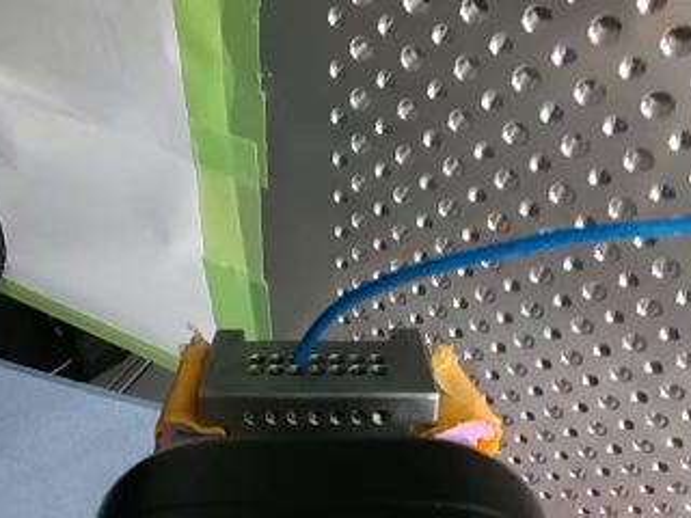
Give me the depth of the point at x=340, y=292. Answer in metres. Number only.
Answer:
0.33
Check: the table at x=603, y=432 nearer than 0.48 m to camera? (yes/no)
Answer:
yes
